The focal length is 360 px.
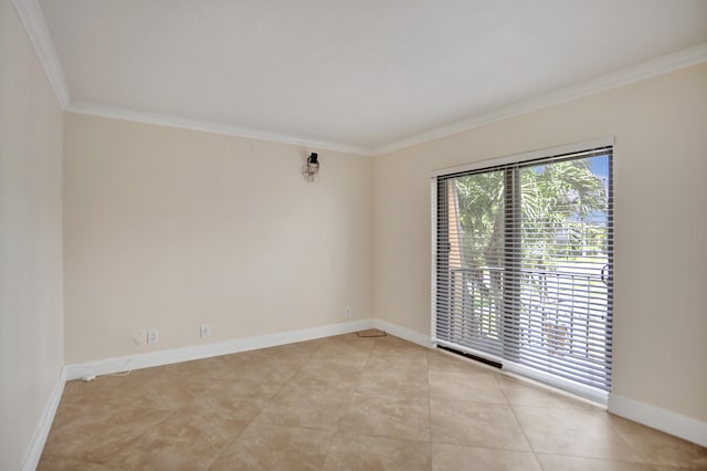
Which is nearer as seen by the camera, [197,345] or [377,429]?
[377,429]

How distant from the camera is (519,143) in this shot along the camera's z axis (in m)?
3.18

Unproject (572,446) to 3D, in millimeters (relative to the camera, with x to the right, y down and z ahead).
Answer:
(1335, 1281, 2182)

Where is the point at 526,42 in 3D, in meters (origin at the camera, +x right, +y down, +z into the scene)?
(1.03, -1.15, 2.13)

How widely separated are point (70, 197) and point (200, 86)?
5.03 feet

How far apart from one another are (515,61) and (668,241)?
5.07 ft

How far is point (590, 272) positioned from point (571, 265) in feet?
0.45

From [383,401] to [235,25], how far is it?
270cm

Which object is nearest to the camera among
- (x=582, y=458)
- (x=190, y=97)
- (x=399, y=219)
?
(x=582, y=458)

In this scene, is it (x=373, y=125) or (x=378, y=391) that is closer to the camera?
(x=378, y=391)

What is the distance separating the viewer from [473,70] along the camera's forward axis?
2500 mm

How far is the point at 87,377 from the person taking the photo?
3102 millimetres

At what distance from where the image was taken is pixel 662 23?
6.39 ft

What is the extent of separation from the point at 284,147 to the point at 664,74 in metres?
3.39

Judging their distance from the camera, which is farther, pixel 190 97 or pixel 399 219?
pixel 399 219

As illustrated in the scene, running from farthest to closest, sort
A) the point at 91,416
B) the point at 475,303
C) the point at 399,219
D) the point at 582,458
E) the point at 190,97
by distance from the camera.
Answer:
1. the point at 399,219
2. the point at 475,303
3. the point at 190,97
4. the point at 91,416
5. the point at 582,458

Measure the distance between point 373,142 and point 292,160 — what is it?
3.46 feet

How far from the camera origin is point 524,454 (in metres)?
2.10

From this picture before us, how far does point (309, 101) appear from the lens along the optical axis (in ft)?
10.1

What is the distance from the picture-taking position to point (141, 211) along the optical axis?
339 centimetres

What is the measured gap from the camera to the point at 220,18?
1.90 meters

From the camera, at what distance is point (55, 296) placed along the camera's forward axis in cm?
279

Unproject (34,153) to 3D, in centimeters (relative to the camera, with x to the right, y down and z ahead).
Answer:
(-189, -49, 212)
